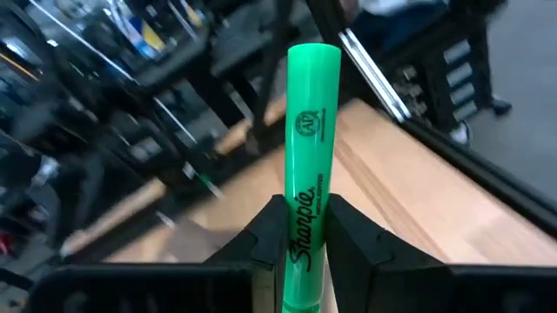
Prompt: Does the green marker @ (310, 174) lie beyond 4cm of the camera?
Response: yep

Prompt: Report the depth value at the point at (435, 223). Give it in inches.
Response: Close to 11.0in.

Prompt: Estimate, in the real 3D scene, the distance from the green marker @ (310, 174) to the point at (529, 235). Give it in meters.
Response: Somewhere around 0.249m.

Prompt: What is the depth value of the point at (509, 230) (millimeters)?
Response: Around 242mm.

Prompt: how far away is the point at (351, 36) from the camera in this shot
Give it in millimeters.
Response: Roughly 422mm.

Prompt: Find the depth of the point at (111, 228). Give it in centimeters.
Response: It's 59.8cm away.

